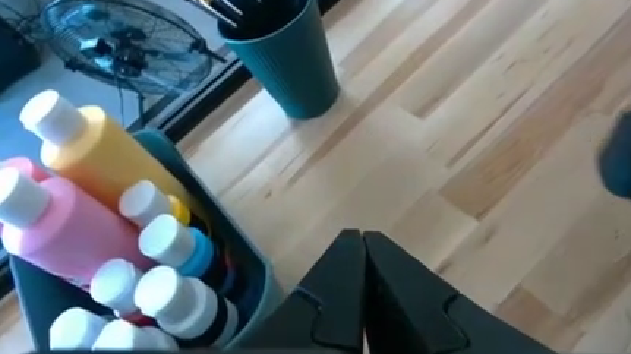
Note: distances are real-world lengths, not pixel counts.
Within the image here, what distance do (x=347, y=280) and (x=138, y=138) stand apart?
1.082 ft

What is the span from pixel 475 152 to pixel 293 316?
12.39 inches

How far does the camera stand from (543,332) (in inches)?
10.82

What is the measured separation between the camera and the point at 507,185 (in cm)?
33.1

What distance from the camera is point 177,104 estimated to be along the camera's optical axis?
468 millimetres

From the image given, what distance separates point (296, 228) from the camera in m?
0.369

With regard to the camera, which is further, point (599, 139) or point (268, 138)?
point (268, 138)

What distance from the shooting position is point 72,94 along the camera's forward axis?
7.126 ft

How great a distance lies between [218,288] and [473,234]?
0.565ft

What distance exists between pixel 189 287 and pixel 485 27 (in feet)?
1.081

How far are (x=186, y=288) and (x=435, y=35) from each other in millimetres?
311

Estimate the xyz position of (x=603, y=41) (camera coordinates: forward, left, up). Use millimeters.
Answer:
(368, -225, 106)

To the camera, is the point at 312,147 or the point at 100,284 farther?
the point at 312,147

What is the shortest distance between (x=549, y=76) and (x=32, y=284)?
1.341 ft

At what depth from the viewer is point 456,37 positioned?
42.1 cm

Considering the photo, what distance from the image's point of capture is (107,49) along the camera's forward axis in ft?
5.040

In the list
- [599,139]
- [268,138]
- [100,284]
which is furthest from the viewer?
[268,138]

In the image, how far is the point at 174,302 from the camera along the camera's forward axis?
252mm

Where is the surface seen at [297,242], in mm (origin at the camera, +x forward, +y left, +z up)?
(362, 13, -49)

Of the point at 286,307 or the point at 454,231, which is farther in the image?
the point at 454,231

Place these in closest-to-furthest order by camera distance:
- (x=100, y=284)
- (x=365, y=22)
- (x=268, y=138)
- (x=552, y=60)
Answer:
(x=100, y=284) < (x=552, y=60) < (x=268, y=138) < (x=365, y=22)

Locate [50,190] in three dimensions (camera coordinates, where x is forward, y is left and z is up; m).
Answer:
(0.263, 0.148, -0.008)

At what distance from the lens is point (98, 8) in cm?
143.3
